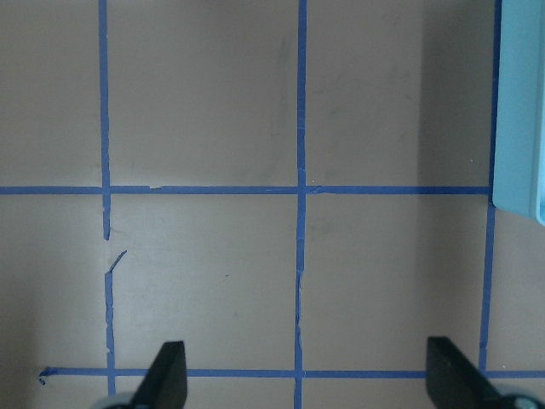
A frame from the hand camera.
Query: How much distance separates the camera from the surface at (244, 321), in m? Reply in plain English.
Result: About 0.512 meters.
Query: how far away is the surface at (16, 377) from the surface at (244, 321)
Report lengths in m. Reply in plain English.
Result: Roughly 0.317 meters in a straight line.
Query: Tell me the distance from the viewpoint to the surface at (36, 354). Report lengths in m. Reply in plain English.
Result: The depth is 0.519 meters.
Query: Please tell me the depth of the surface at (55, 97) as seen from the camera. Report lengths in m. Reply in plain English.
Result: The depth is 0.490 meters.
